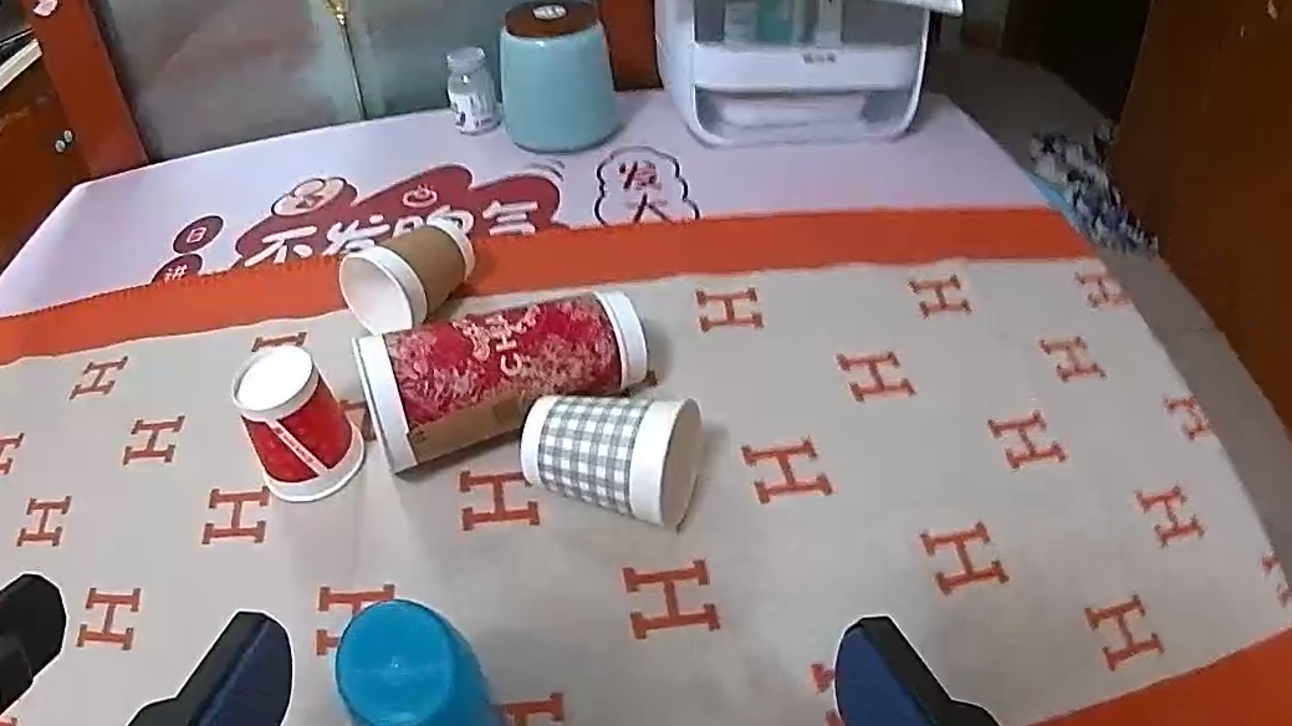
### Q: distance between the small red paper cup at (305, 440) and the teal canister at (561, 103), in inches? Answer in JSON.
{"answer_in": 17.4}

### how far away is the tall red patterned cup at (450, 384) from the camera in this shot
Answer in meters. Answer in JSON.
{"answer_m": 0.439}

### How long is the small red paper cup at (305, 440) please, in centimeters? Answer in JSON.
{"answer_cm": 10.1}

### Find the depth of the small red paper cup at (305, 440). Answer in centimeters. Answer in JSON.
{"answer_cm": 44.9}

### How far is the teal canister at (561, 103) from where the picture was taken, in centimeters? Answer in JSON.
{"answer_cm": 70.3}

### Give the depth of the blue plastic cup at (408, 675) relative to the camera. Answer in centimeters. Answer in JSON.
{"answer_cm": 28.6}

